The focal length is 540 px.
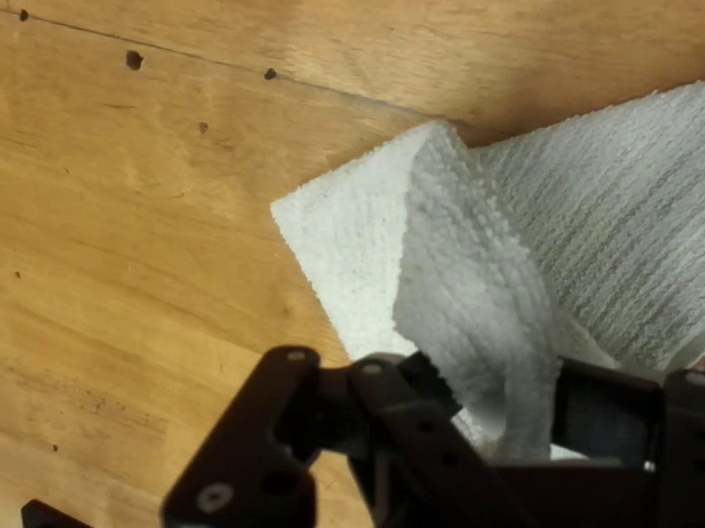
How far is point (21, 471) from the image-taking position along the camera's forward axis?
0.45 m

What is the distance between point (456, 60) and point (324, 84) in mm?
61

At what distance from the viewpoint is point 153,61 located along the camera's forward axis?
27.5 cm

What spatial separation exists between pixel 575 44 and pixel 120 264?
27.2 centimetres

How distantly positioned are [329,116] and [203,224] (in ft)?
0.32

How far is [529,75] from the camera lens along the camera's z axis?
21.3 cm

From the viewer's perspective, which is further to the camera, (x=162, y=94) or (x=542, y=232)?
(x=162, y=94)

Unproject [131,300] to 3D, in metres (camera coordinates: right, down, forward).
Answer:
(-0.136, 0.022, 0.339)

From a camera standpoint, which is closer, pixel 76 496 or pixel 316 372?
pixel 316 372

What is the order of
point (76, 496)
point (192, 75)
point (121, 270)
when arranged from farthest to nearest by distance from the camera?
point (76, 496), point (121, 270), point (192, 75)

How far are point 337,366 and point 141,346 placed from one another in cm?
13.6

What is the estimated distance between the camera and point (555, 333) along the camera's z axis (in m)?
0.15

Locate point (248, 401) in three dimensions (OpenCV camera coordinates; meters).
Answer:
(-0.021, 0.028, 0.111)

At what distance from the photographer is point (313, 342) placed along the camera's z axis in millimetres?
299

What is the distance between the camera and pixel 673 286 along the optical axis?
0.686ft

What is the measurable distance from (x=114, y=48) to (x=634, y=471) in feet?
0.96

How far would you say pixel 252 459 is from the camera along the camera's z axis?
0.09 m

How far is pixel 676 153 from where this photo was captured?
7.63 inches

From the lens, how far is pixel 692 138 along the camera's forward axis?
19.0 centimetres

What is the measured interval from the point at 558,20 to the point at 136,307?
27.9 centimetres

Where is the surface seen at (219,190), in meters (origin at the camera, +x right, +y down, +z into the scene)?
(-0.070, -0.039, 0.287)

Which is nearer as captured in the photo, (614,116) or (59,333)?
(614,116)

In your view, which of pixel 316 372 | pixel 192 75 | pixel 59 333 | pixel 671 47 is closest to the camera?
pixel 316 372
